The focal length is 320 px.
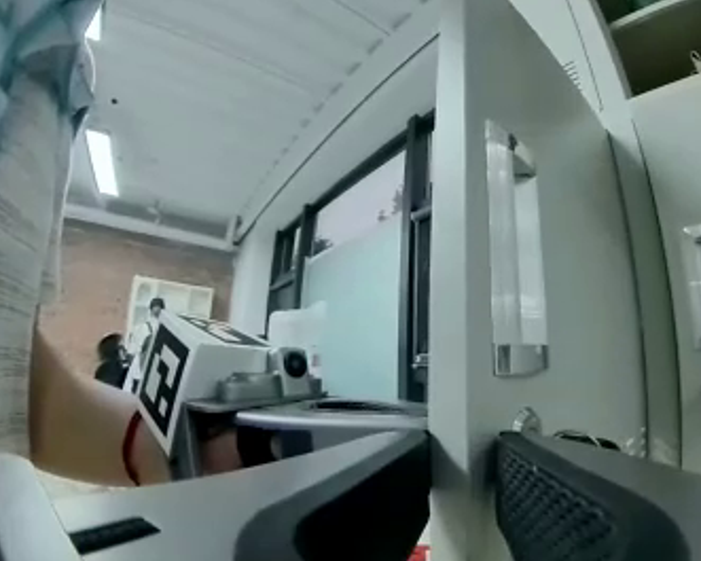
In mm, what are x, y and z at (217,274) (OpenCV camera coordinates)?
(-1670, -76, 4175)

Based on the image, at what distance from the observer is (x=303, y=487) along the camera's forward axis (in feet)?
0.236

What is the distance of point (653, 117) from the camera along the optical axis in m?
0.199

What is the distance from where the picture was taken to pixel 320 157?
2.368 meters

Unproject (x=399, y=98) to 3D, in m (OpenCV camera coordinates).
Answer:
(0.221, -1.039, 1.690)

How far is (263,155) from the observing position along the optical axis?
2839mm

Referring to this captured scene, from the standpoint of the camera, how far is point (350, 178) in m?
2.522

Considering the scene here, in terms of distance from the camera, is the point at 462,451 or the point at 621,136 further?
the point at 621,136

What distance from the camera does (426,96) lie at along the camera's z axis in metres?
1.629

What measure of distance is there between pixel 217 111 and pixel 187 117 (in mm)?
278

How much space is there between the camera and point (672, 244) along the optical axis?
6.93 inches

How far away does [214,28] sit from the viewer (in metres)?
1.642

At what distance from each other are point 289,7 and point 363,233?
142.8 cm

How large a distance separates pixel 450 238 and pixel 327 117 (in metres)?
2.404

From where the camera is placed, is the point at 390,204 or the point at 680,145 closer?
the point at 680,145

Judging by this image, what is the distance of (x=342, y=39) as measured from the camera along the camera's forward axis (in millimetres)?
1653

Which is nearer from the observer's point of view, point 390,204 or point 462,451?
point 462,451

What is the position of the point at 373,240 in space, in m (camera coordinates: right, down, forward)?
(0.143, -0.258, 2.092)

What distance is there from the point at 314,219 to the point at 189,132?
1.311 meters

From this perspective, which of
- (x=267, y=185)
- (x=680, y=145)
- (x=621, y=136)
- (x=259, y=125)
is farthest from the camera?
(x=267, y=185)

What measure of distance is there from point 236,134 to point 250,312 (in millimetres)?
1803

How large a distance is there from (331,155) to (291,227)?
54.95 inches

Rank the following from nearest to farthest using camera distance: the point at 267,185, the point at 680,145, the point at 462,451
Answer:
the point at 462,451
the point at 680,145
the point at 267,185
